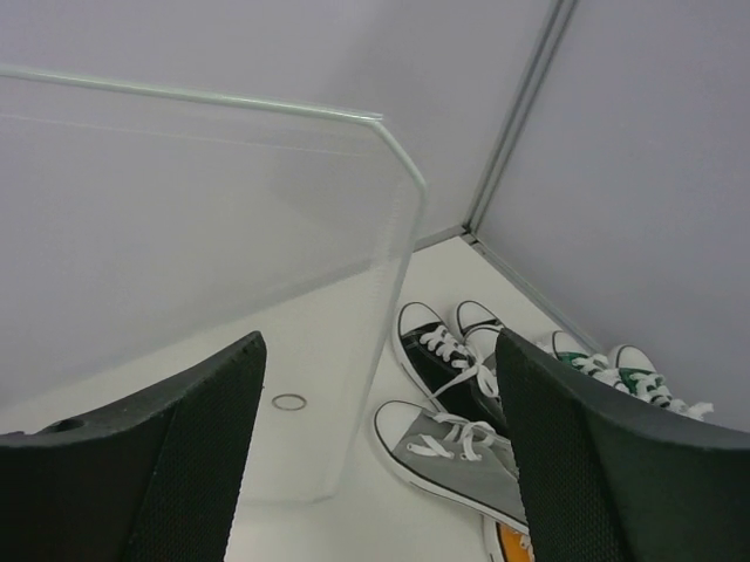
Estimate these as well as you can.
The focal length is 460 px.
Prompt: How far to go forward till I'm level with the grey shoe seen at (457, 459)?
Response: 3.7 inches

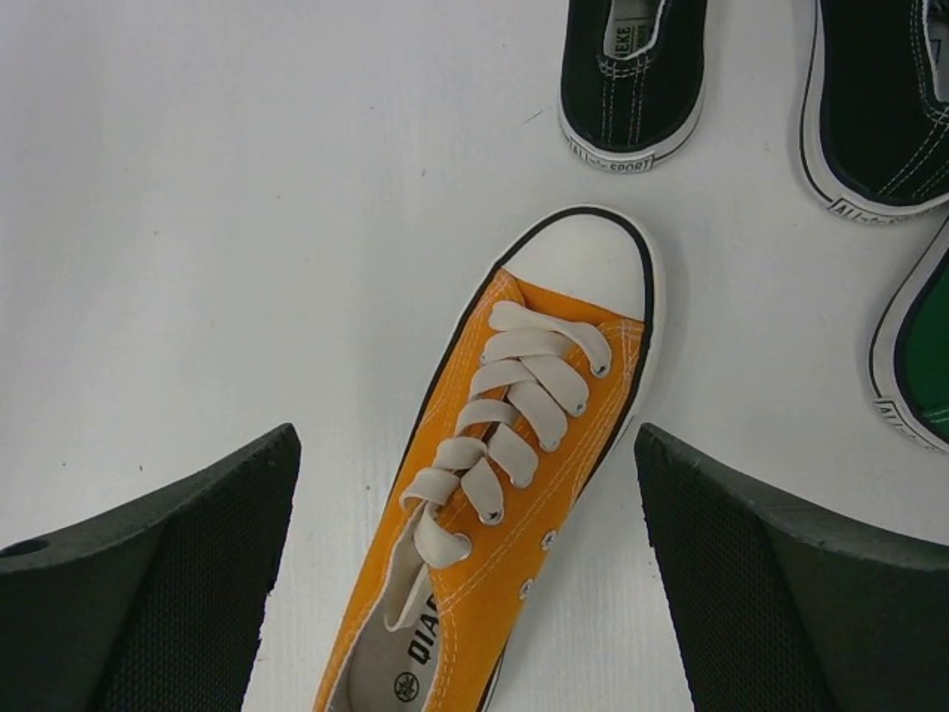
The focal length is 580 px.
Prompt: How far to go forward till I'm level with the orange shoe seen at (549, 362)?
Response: 2.2 inches

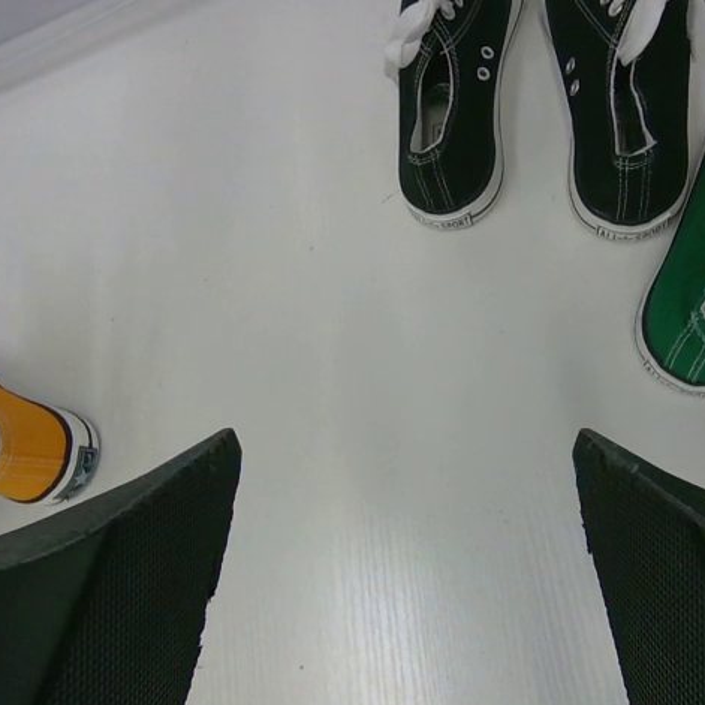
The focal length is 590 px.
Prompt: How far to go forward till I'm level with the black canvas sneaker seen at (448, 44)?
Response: 10.7 inches

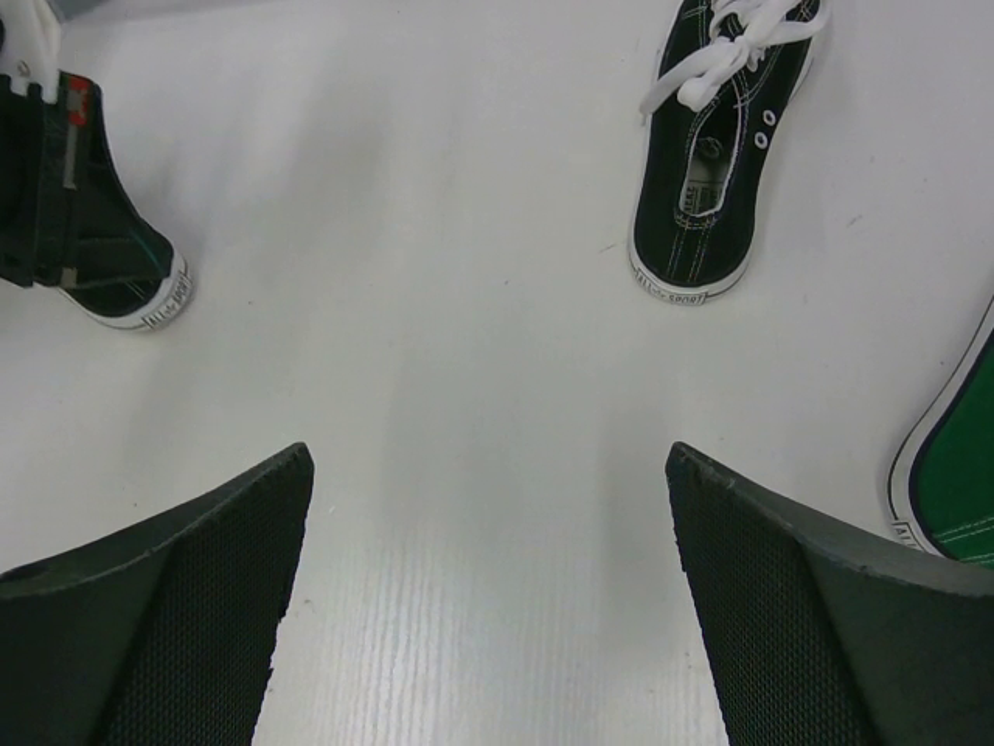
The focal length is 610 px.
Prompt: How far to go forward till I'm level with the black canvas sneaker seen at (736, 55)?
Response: 8.3 inches

